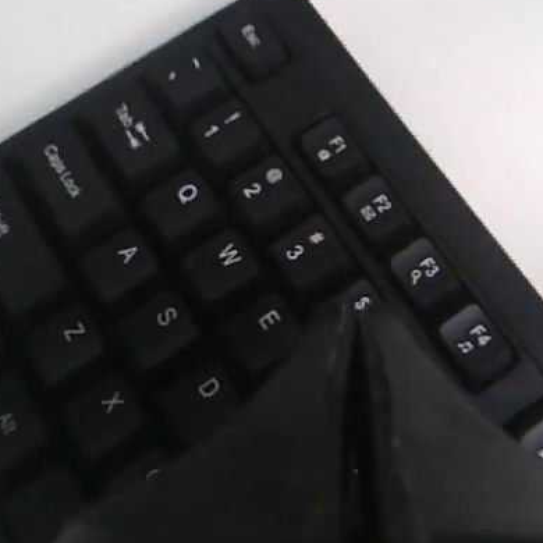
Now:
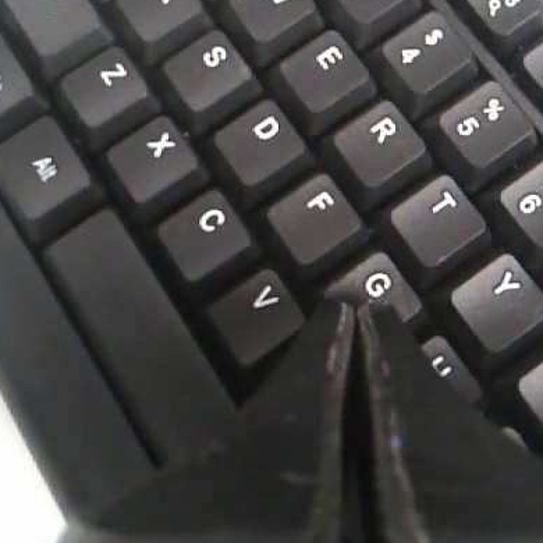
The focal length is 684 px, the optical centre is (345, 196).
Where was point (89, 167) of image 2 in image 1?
[46, 421]
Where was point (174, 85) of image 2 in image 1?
[128, 343]
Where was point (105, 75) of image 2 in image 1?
[66, 333]
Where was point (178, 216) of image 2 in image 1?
[125, 475]
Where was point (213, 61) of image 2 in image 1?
[165, 321]
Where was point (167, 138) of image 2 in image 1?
[118, 396]
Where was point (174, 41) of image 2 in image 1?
[132, 299]
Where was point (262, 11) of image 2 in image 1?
[212, 273]
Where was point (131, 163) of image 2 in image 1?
[85, 420]
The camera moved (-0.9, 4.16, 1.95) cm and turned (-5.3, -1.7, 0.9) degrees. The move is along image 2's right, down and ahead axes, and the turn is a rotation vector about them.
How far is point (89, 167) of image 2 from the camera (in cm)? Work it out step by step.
In image 1: (46, 421)
Lens distortion: small
Corrected for the turn = (46, 421) rotated by (5.3, 1.7, -0.9) degrees = (80, 355)
Disparity in y = 355 - 167 = 188 px
Pixels from centre = 355 - 196 = 159 px
Depth = (focal length * move down - pixels from centre * move ahead) / disparity = (684 * 4.16 - 159 * 1.95) / 188 = (2845.44 - 310.05) / 188 = 2535.39 / 188 = 13.5 cm
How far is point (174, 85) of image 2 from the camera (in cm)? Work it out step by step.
In image 1: (128, 343)
Lens distortion: small
Corrected for the turn = (128, 343) rotated by (5.3, 1.7, -0.9) degrees = (155, 280)
Disparity in y = 280 - 85 = 195 px
Pixels from centre = 280 - 196 = 84 px
Depth = (focal length * move down - pixels from centre * move ahead) / disparity = (684 * 4.16 - 84 * 1.95) / 195 = (2845.44 - 163.8) / 195 = 2681.64 / 195 = 13.8 cm
